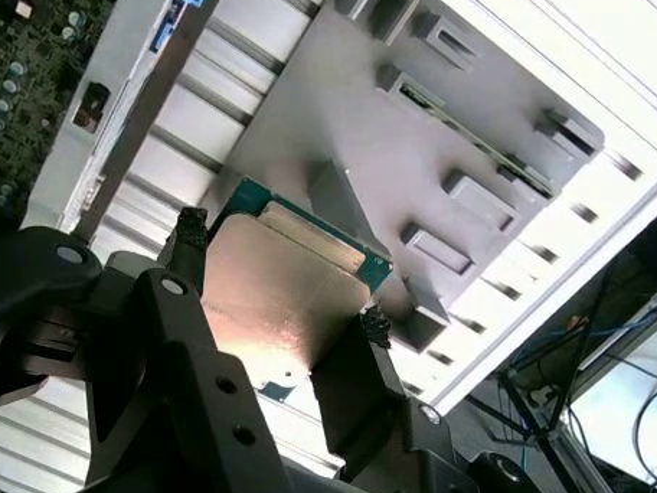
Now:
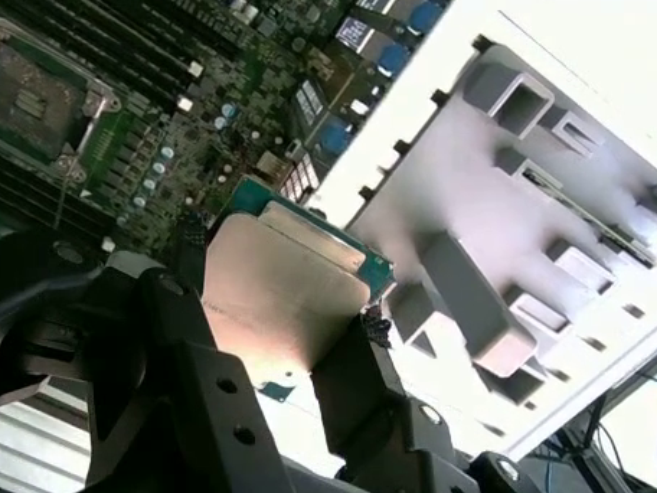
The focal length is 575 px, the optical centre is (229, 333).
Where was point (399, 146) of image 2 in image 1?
[276, 66]
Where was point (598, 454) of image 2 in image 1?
[569, 439]
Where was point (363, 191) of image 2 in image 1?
[243, 117]
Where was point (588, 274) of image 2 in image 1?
[487, 208]
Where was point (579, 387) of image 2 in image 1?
[495, 339]
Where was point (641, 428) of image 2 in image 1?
[613, 413]
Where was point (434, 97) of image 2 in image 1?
[306, 9]
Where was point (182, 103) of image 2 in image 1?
[19, 7]
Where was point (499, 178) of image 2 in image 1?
[384, 101]
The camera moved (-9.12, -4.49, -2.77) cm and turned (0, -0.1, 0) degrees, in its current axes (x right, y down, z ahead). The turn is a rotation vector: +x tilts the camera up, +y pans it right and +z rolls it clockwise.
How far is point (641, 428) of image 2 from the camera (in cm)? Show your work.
Same point in image 1: (613, 413)
Lens distortion: too large to triangulate
Depth by eye: about 148.6 cm
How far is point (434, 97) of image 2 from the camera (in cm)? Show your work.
Same point in image 1: (306, 9)
Lens distortion: small
Without the rotation = (306, 9) rotated by (0, 0.1, 0) degrees = (307, 9)
Parallax in x = 307 - 434 = -127 px
Pixels from centre = 307 - 229 = 78 px
Depth = (focal length * move right - pixels from centre * move ahead) / parallax = (575 * (-9.12) - 78 * (-2.77)) / (-127) = (-5244 - (-216.06)) / (-127) = -5027.94 / (-127) = 39.6 cm
